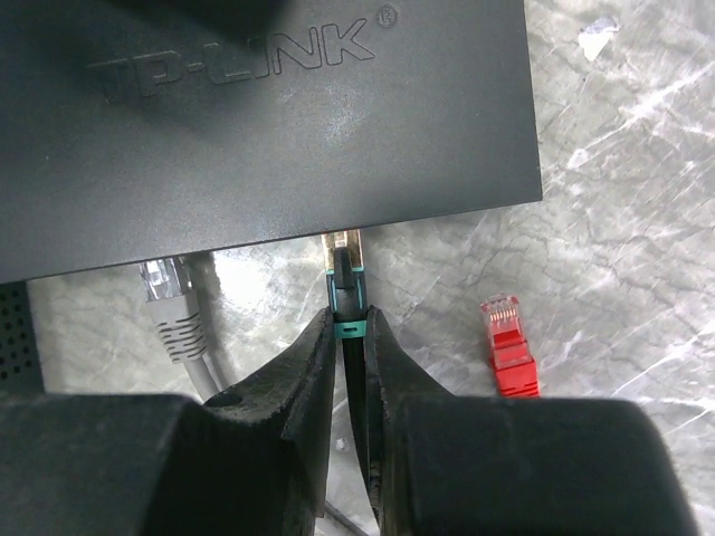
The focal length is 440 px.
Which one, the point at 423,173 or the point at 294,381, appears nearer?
the point at 294,381

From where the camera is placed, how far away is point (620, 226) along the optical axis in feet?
0.48

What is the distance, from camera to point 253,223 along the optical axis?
0.12m

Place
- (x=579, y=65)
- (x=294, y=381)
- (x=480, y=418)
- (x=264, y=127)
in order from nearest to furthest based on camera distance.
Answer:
(x=480, y=418), (x=294, y=381), (x=264, y=127), (x=579, y=65)

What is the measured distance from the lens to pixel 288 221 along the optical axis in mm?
121

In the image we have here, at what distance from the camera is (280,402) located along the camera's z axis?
73 mm

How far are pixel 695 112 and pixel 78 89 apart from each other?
0.603 feet

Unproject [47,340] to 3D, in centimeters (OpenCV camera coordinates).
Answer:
(-11.3, 2.6, 15.4)

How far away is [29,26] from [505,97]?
12.4 centimetres

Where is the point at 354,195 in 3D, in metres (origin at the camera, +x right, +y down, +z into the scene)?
(-0.003, -0.019, 0.121)

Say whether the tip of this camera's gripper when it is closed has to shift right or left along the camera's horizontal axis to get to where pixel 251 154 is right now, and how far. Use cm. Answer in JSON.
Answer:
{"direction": "left", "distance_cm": 2.6}

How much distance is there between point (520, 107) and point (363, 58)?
4.4 centimetres

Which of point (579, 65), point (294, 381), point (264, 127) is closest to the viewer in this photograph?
point (294, 381)

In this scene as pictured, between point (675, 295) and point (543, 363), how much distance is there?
5.0 centimetres

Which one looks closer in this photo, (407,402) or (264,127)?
(407,402)

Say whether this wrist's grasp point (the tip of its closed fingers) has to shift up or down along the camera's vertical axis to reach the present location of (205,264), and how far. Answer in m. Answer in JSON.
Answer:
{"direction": "up", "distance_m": 0.019}

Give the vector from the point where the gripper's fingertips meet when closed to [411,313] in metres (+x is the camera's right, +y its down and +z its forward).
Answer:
(0.021, -0.002, 0.002)

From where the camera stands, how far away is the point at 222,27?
0.377 feet

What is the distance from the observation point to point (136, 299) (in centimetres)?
15.2

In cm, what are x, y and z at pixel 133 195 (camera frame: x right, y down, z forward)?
(-6.4, -1.9, 12.0)

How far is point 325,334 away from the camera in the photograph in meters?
0.12

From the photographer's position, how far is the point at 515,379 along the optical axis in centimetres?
14.3

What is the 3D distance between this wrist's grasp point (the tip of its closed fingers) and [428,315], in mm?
27

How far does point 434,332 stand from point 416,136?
67mm

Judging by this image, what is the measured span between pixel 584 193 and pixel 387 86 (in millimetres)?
76

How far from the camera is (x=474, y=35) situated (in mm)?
116

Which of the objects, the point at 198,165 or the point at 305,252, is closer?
the point at 198,165
